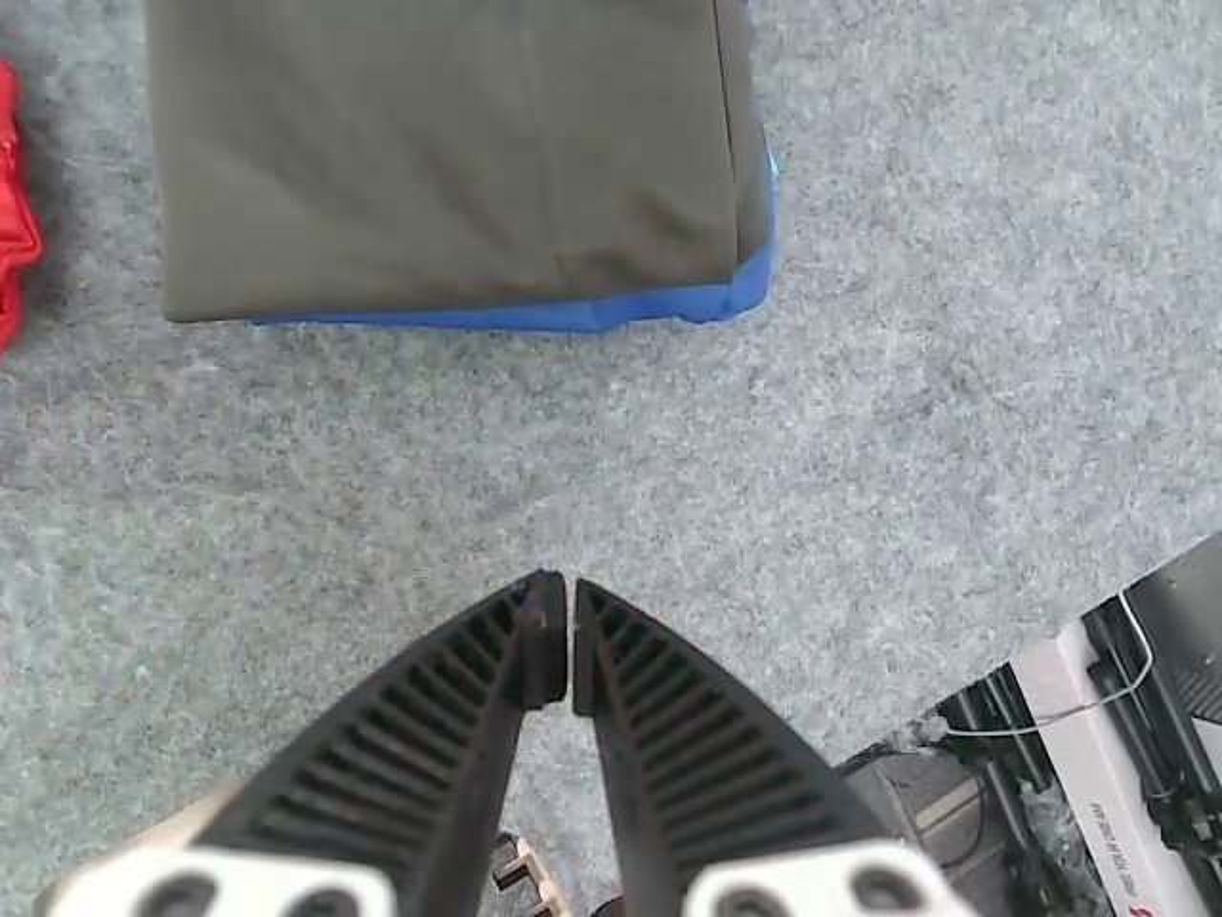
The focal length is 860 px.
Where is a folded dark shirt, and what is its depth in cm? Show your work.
Position in the image: (449, 144)
Edges: (157, 166), (774, 166)
Span in the image = 774 - 157 = 617 px
True span ≈ 15.1 cm
Distance from the camera = focal length * true span / span in the image = 860 * 15.1 / 617 = 21.0 cm
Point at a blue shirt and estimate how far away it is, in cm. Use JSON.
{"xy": [575, 308], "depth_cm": 24.0}
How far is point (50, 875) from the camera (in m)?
0.24
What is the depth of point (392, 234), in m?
0.21
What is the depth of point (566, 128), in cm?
21.0
